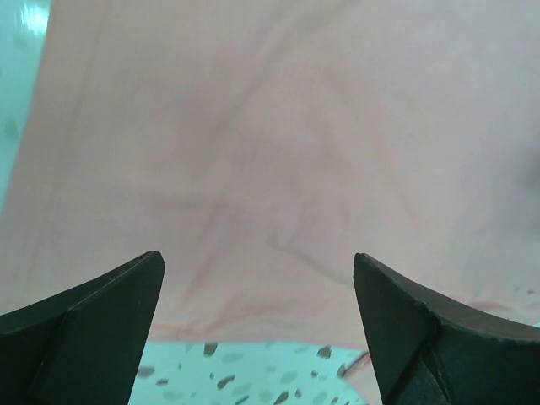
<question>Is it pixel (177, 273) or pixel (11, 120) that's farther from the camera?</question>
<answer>Of pixel (177, 273) and pixel (11, 120), the one with the larger depth is pixel (177, 273).</answer>
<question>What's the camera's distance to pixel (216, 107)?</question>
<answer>The camera is separated from pixel (216, 107) by 24.3 centimeters.</answer>
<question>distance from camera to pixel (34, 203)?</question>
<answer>Looking through the camera, pixel (34, 203) is about 22.4 centimeters away.</answer>
